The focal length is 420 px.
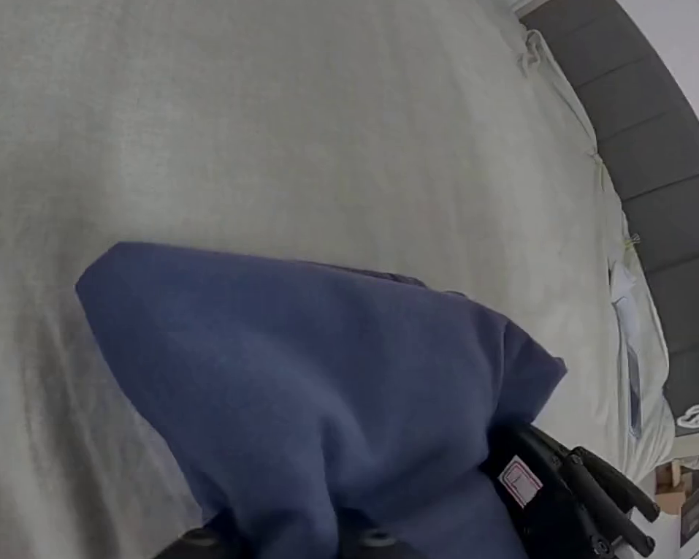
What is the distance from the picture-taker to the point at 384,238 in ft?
0.70

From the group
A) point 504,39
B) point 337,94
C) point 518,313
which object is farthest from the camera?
point 504,39

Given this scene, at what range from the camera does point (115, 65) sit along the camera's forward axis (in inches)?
5.20

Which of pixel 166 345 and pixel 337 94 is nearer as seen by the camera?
pixel 166 345

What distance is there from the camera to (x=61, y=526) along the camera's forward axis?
7.8cm

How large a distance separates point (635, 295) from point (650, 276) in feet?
0.33

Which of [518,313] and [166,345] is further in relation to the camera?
[518,313]

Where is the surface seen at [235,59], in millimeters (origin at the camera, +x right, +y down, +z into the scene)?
(-51, -107, 178)

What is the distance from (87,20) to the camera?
0.13m

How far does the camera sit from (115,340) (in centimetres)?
10.2

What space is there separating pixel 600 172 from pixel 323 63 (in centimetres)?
75.4

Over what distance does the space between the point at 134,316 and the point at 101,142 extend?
6.6 cm

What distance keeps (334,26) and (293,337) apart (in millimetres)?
231

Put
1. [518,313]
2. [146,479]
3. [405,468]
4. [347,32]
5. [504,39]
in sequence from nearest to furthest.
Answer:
1. [146,479]
2. [405,468]
3. [347,32]
4. [518,313]
5. [504,39]

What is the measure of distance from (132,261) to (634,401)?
73.2cm

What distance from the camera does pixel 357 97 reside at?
24.0 cm

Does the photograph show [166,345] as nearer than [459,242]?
Yes

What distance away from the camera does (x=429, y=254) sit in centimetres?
23.8

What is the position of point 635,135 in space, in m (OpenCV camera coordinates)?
(0.634, -0.332, 0.757)

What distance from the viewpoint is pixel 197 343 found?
0.344 feet

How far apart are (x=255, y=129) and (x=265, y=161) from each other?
0.02 metres

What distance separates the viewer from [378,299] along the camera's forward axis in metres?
0.15

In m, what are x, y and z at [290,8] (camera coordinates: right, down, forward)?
(-0.031, -0.171, 0.225)
